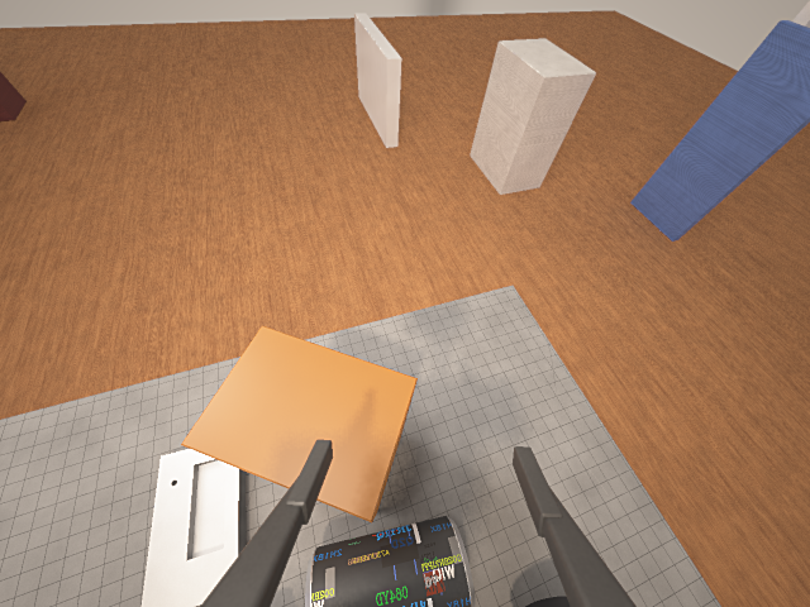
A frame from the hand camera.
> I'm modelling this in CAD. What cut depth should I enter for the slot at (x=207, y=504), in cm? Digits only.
1.0
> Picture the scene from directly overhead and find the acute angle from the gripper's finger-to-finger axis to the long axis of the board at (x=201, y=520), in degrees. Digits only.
72
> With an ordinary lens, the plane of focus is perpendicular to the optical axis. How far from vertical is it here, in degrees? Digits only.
57
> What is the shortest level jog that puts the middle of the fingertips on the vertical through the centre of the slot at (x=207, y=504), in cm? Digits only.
17.2
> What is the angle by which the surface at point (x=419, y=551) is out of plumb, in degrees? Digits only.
60
